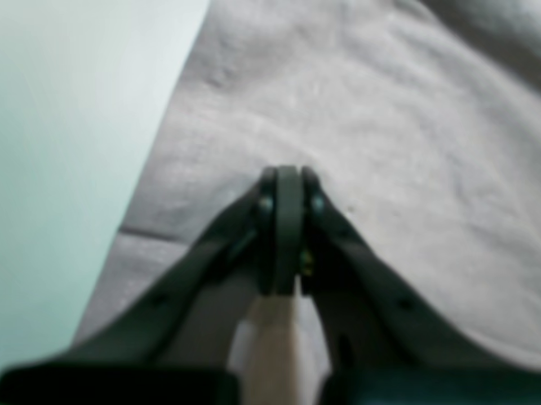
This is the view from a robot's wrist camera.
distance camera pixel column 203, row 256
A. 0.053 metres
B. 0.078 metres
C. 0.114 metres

B

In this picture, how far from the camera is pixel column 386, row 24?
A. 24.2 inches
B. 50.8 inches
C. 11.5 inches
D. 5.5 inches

D

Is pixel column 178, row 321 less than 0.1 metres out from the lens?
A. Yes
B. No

A

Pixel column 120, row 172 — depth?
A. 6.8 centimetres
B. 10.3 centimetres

B

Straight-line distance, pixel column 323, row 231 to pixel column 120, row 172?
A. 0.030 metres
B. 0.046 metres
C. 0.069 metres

C

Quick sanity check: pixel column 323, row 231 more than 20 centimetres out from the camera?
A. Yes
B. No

B

